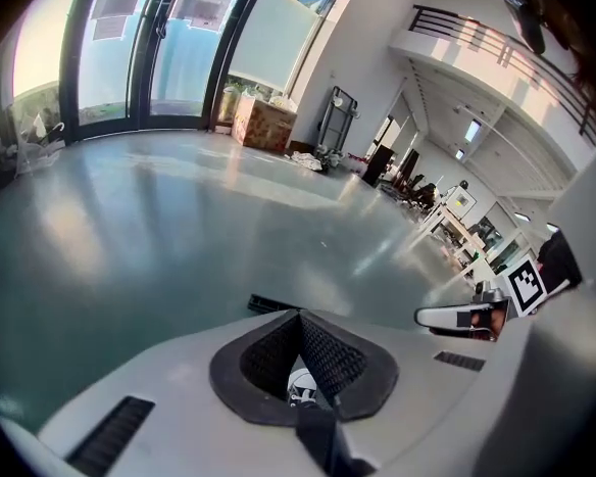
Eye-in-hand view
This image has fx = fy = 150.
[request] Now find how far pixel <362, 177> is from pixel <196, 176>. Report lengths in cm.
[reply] 385
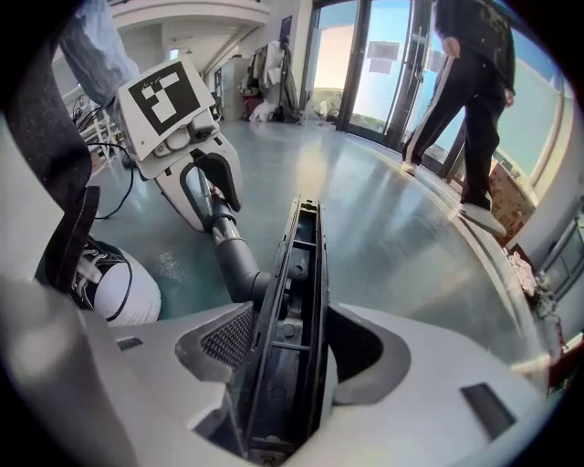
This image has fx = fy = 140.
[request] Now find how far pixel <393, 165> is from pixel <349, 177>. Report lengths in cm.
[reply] 65
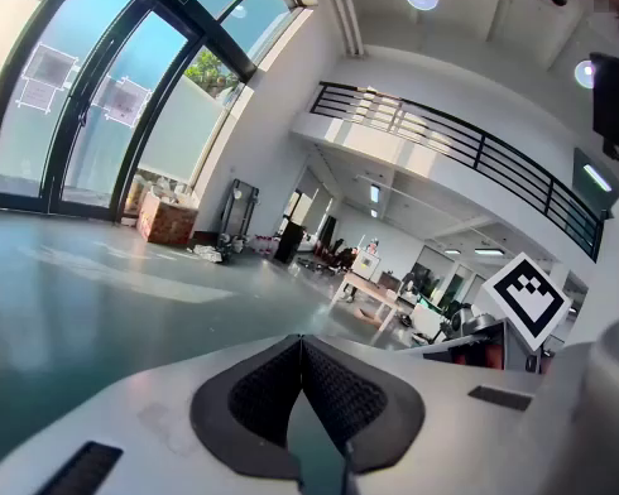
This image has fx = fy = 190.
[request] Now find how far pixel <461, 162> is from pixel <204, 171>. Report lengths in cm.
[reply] 399
